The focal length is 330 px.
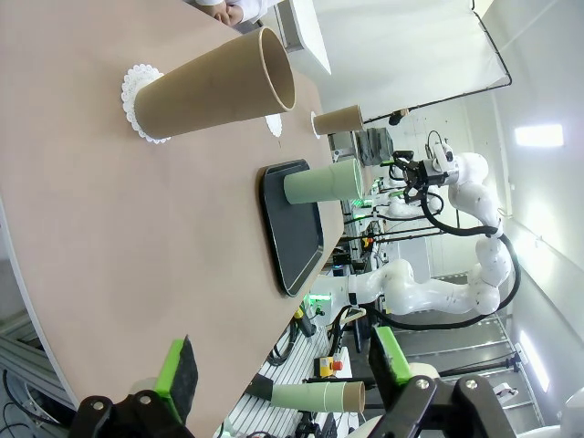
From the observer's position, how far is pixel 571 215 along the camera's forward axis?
2.170 m

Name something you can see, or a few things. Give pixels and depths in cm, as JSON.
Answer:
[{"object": "red stop button", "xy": [338, 366], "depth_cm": 121.0}]

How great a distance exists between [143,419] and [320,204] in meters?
0.918

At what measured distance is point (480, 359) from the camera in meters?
3.562

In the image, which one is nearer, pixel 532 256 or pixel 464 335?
pixel 532 256

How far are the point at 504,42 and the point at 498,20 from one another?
27.3 cm

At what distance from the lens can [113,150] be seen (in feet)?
0.939

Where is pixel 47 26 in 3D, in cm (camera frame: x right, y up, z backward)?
(-21.9, 17.8, -20.0)

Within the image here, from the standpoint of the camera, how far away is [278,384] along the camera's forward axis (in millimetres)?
888

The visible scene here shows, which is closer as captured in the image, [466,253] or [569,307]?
[569,307]

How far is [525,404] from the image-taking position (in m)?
2.384

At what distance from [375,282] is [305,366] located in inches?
15.33

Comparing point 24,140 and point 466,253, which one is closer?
point 24,140

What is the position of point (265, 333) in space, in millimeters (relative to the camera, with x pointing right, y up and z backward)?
(-43, -188, -541)

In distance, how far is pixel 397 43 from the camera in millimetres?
2337

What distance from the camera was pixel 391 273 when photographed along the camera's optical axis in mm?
1107

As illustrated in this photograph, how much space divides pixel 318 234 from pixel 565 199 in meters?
2.784

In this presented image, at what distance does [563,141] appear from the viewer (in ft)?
6.976
